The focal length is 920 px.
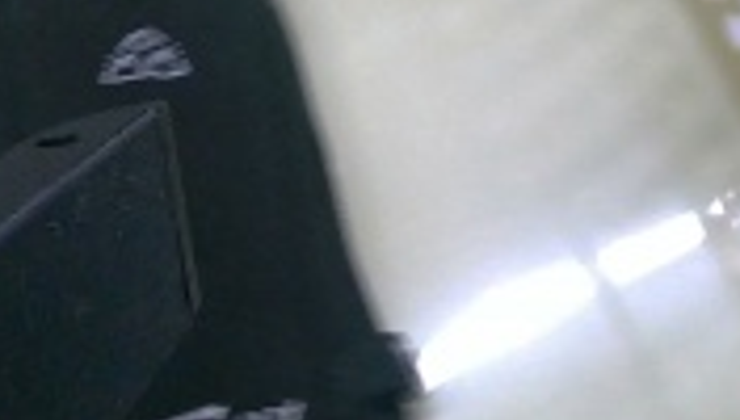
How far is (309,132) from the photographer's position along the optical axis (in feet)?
0.667

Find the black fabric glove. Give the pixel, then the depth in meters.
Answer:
(258, 258), 0.186 meters

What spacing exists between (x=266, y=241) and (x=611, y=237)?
0.074 m

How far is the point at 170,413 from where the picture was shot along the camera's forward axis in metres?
0.174

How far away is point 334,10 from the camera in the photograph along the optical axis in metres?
0.230

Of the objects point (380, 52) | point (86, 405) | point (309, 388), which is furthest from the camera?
point (380, 52)

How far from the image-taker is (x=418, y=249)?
0.205 m

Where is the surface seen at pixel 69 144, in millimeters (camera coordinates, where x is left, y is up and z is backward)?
(24, 6, -83)

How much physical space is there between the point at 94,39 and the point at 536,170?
97 millimetres

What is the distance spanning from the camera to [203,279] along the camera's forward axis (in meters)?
0.184

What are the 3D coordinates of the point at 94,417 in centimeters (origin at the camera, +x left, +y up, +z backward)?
(2.1, -1.6, -7.9)

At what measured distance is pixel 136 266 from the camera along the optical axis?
84 mm

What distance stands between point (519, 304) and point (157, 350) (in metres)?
0.121

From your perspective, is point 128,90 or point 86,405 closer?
point 86,405

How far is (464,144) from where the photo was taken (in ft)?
0.698

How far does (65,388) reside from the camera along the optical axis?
2.97 inches

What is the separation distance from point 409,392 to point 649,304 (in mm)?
55

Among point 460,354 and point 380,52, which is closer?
point 460,354
